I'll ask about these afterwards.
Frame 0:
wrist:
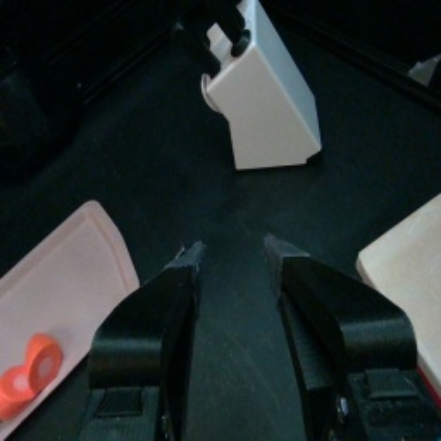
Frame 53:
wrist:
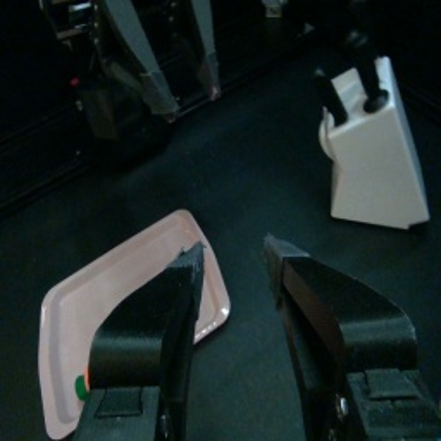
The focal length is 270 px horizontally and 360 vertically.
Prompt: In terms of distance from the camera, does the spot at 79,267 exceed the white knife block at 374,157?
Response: yes

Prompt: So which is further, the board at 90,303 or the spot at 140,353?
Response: I think the board at 90,303.

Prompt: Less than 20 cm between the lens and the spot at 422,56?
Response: no

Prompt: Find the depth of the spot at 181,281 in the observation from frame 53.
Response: I'd estimate 10.1 cm.

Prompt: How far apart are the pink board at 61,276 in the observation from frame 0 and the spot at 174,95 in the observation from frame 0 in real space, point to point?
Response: Estimated: 28.3 cm.

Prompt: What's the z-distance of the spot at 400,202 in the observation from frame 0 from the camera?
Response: Roughly 30.6 cm from the viewpoint.

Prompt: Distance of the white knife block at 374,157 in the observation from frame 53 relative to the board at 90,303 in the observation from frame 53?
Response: Somewhere around 37.5 cm.

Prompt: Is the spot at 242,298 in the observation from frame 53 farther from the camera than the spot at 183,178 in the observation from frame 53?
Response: no

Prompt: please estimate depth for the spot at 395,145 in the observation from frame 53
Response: Around 30.2 cm.

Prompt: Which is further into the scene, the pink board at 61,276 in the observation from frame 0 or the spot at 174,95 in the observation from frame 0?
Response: I'd go with the spot at 174,95 in the observation from frame 0.

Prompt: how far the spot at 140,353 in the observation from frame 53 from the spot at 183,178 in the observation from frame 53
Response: 39.7 cm

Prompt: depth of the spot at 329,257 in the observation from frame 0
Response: The depth is 29.1 cm.

